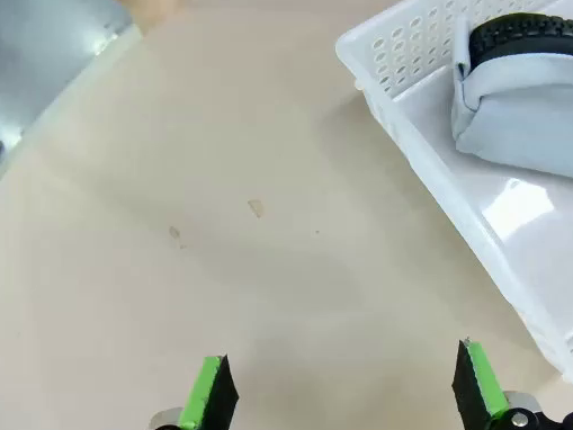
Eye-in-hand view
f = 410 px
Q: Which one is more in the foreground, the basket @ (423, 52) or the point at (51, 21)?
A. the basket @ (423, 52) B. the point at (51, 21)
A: A. the basket @ (423, 52)
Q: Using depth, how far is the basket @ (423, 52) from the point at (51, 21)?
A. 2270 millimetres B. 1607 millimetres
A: B. 1607 millimetres
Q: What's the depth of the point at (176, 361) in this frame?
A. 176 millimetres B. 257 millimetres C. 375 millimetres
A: B. 257 millimetres
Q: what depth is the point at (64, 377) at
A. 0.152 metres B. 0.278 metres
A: B. 0.278 metres
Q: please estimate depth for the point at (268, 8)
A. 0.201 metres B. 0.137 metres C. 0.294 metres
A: C. 0.294 metres
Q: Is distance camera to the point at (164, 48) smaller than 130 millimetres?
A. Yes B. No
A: B. No
